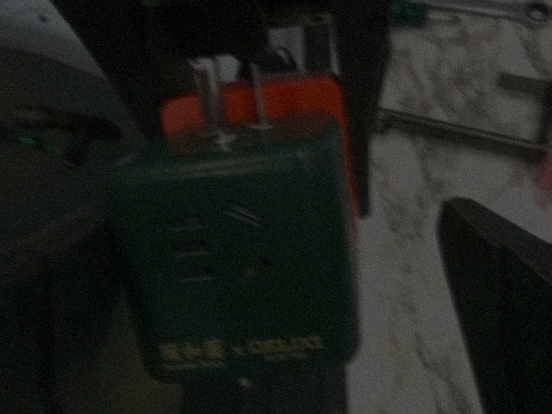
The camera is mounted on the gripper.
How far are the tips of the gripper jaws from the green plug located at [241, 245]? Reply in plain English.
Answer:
The green plug located at [241, 245] lies roughly 2.8 centimetres from the fingertips.
